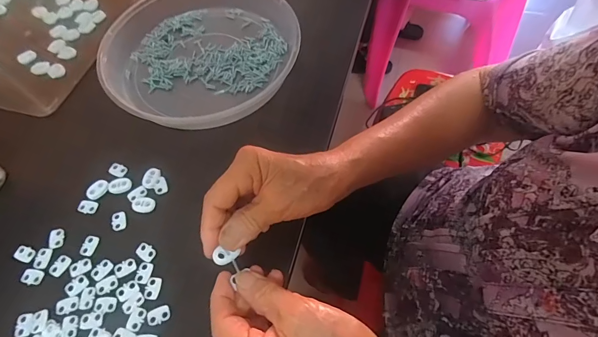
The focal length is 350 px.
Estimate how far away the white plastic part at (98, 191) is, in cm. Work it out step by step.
Endpoints: (88, 198), (106, 180)
True size ≈ 2.6 cm
Size in pixels = sqrt((106 - 88)^2 + (198 - 180)^2) = 25 px
Distance from the camera = focal length * true size / size in pixels = 350 * 2.6 / 25 = 36.4 cm
